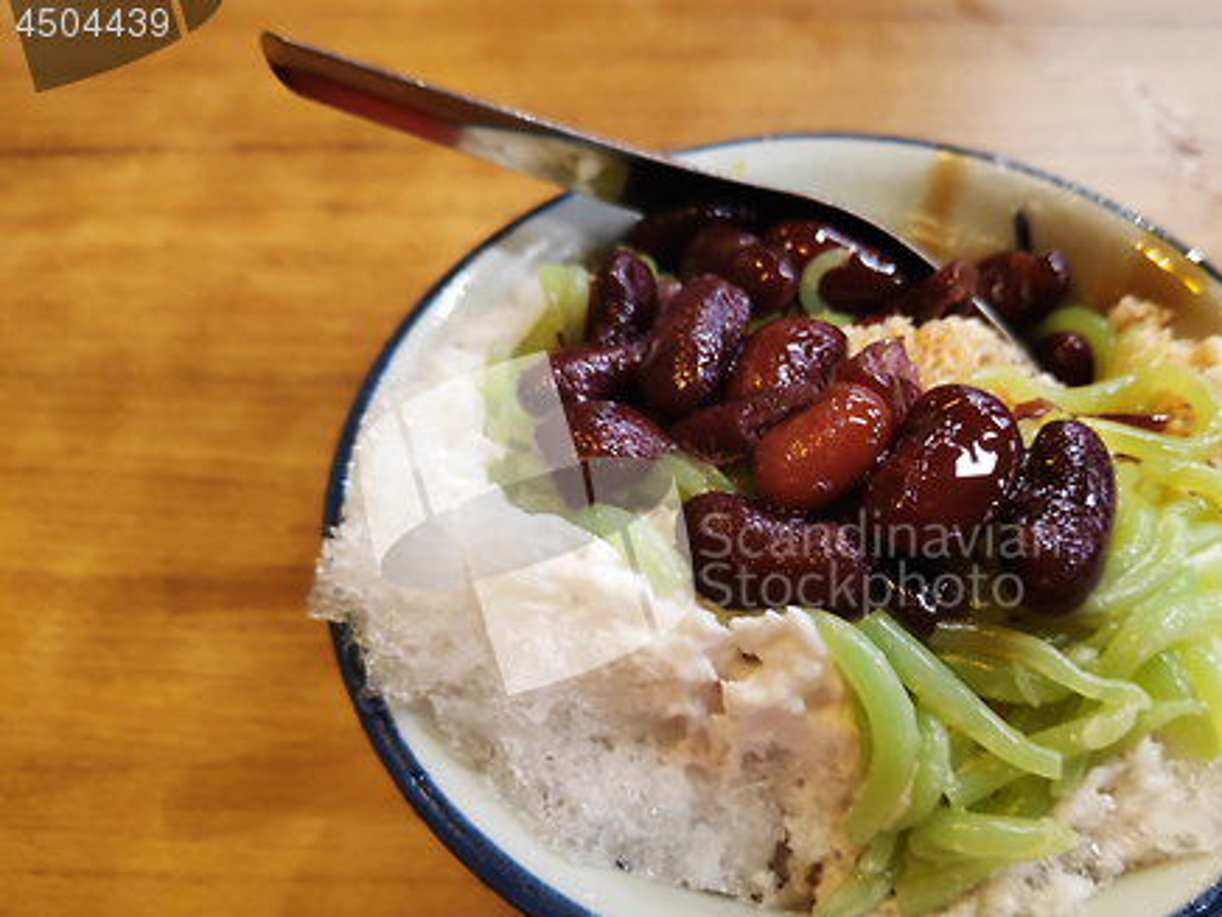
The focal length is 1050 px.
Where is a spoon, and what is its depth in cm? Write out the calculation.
Location: (567, 152)
Edge pixels: (264, 51), (1015, 337)
Apparent size = sqrt((1015 - 264)^2 + (337 - 51)^2) = 804 px
Actual size ≈ 13.1 cm
Depth = focal length * actual size / apparent size = 1050 * 13.1 / 804 = 17.1 cm
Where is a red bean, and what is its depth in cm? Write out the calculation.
Location: (1060, 520)
Edge pixels: (1049, 615), (1077, 422)
Apparent size = sqrt((1077 - 1049)^2 + (615 - 422)^2) = 195 px
Actual size ≈ 2.4 cm
Depth = focal length * actual size / apparent size = 1050 * 2.4 / 195 = 12.9 cm
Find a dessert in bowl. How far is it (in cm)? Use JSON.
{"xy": [760, 702], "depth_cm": 12.4}
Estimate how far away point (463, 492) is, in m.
0.141
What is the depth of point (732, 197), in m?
0.178
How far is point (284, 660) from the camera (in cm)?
17.6
